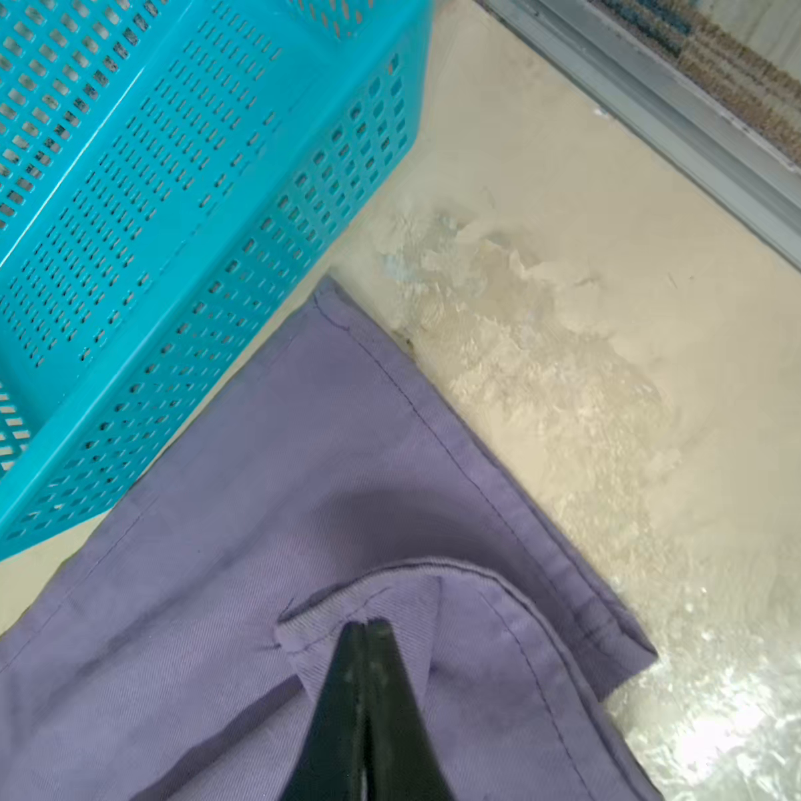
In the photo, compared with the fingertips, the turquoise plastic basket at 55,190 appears higher.
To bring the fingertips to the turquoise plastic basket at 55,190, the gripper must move 0.220 meters left, 0.068 meters up and 0.277 meters forward.
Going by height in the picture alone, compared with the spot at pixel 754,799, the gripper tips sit higher.
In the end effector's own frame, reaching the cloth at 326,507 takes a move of 0.022 meters left, 0.065 meters down and 0.123 meters forward.
